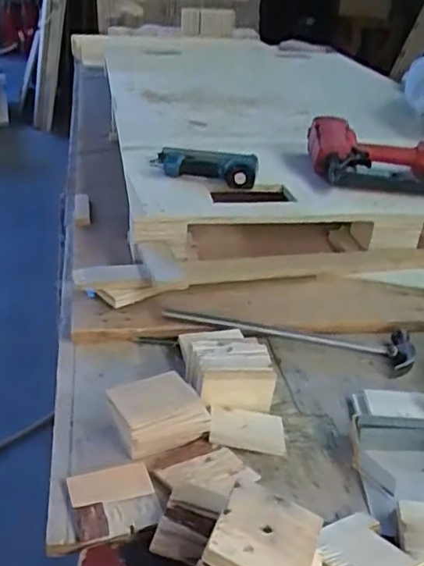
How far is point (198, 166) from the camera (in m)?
1.11
